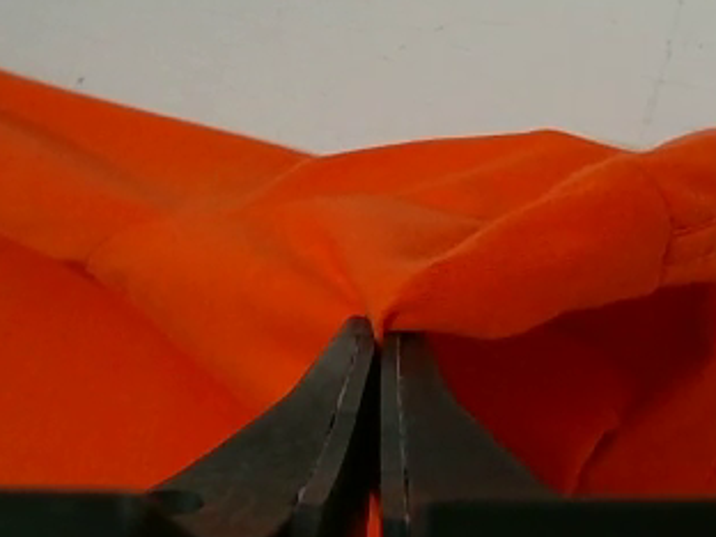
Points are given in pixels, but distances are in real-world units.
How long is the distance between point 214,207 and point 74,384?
89 mm

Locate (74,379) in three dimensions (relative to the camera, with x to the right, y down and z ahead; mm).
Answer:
(-102, 40, 334)

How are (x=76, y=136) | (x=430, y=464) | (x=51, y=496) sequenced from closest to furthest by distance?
(x=51, y=496), (x=430, y=464), (x=76, y=136)

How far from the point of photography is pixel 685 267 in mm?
161

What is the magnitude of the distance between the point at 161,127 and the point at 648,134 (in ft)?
0.652

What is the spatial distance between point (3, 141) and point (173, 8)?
0.094 m

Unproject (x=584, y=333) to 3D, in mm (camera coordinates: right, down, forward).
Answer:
(54, 16, 213)

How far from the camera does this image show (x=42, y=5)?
0.476 metres

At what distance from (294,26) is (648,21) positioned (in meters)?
0.144

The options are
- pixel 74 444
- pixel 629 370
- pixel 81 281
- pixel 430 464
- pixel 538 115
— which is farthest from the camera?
pixel 81 281

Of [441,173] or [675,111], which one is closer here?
[675,111]

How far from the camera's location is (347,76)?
31.8 cm

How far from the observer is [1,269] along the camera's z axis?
0.391 m

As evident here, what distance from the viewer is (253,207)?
0.284 meters

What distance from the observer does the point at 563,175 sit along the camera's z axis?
224 mm

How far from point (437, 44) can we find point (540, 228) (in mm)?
167

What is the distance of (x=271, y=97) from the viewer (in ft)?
1.104

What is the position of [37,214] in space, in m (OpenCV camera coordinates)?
(-0.117, -0.020, 0.338)

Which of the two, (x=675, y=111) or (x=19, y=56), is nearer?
(x=675, y=111)

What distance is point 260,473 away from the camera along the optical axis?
0.278 ft

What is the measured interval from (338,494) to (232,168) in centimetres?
25.3

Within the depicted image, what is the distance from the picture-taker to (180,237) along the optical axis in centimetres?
28.1

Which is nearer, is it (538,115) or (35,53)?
(538,115)
